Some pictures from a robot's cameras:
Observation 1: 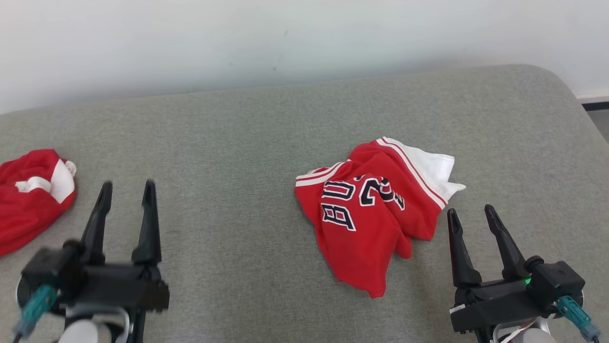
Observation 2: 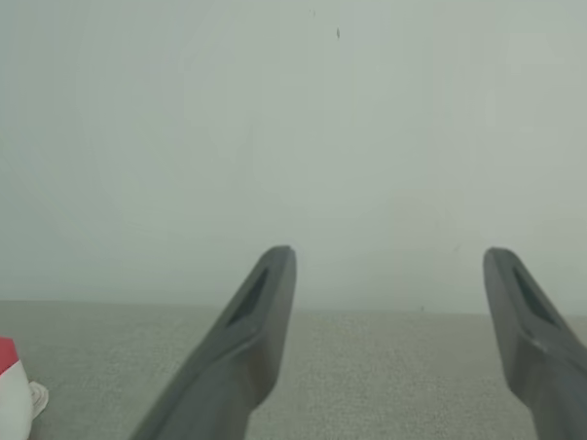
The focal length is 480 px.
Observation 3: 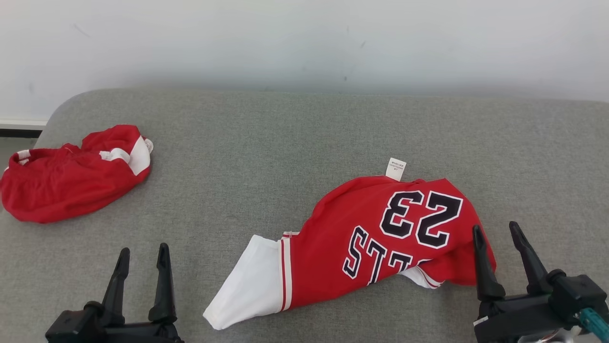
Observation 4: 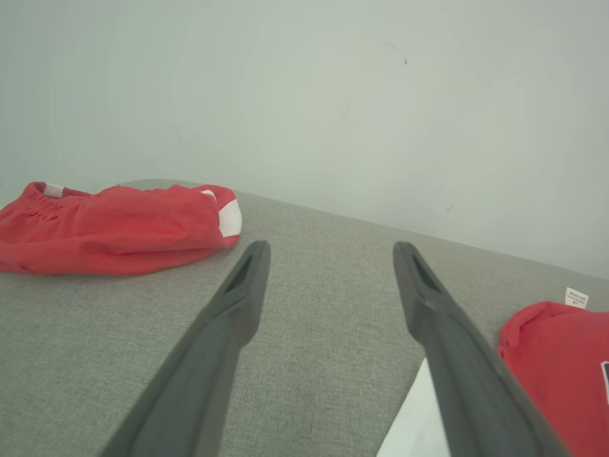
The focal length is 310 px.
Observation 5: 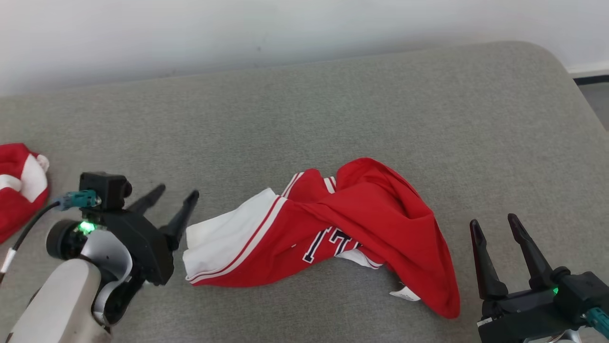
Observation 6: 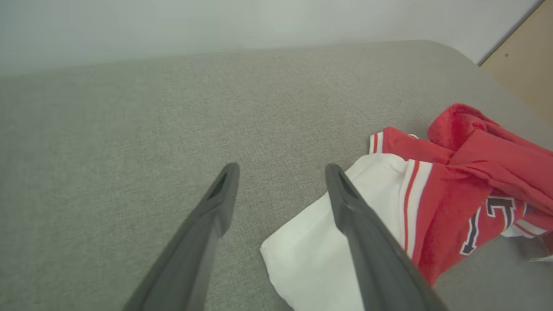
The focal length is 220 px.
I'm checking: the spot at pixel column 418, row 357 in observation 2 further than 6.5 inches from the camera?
Yes
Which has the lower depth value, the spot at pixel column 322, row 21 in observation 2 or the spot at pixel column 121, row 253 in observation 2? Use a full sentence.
The nearer to the camera, of the spot at pixel column 322, row 21 in observation 2 and the spot at pixel column 121, row 253 in observation 2, is the spot at pixel column 322, row 21 in observation 2.
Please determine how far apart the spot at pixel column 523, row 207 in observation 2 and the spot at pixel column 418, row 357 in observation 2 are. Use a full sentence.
The straight-line distance between the spot at pixel column 523, row 207 in observation 2 and the spot at pixel column 418, row 357 in observation 2 is 12.6 inches.
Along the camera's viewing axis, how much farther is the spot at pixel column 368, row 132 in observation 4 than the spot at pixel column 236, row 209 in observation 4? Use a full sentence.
The spot at pixel column 368, row 132 in observation 4 is more remote from the camera than the spot at pixel column 236, row 209 in observation 4 by 9.4 inches.
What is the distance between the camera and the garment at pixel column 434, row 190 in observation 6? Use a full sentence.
Measured from the camera, the garment at pixel column 434, row 190 in observation 6 is 6.6 inches away.
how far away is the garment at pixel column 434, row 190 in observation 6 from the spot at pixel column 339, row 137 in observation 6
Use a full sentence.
From the spot at pixel column 339, row 137 in observation 6 to the garment at pixel column 434, row 190 in observation 6 it is 4.0 inches.
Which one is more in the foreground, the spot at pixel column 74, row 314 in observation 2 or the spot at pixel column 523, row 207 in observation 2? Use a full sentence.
Weighing the spot at pixel column 74, row 314 in observation 2 against the spot at pixel column 523, row 207 in observation 2 for camera distance, the nearer is the spot at pixel column 74, row 314 in observation 2.
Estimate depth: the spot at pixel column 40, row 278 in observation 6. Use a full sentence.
The z-distance from the camera to the spot at pixel column 40, row 278 in observation 6 is 5.0 inches.
